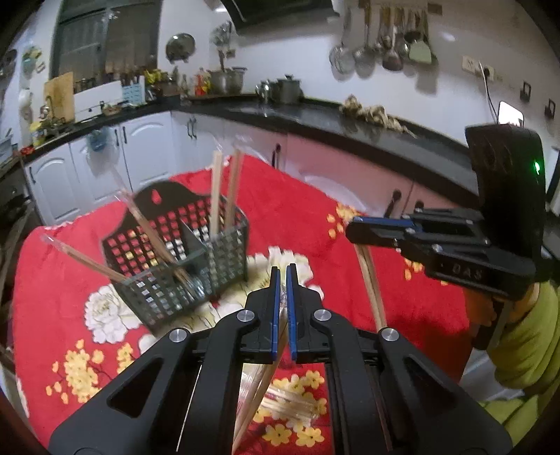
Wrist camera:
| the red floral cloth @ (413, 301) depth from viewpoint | 11 inches |
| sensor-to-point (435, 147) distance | 22 inches |
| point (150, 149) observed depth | 53 inches |
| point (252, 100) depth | 45 inches |
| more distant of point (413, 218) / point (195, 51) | Point (195, 51) |
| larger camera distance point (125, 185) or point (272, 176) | Point (125, 185) |
